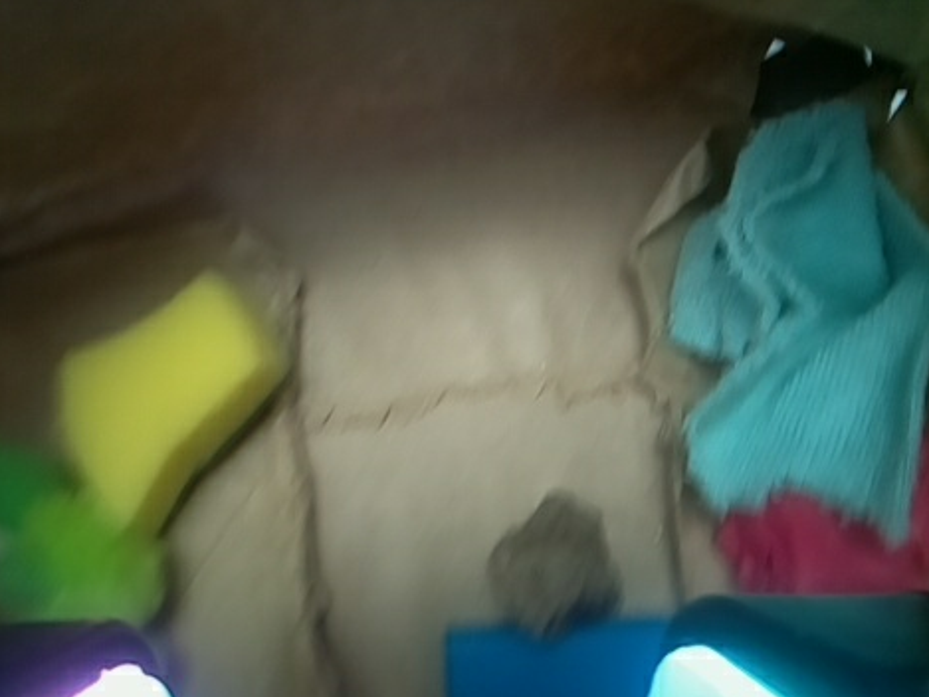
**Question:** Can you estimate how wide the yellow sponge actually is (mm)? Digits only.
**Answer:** 40

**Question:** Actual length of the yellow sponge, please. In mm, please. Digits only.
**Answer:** 59

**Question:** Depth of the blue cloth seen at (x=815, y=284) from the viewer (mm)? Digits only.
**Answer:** 149

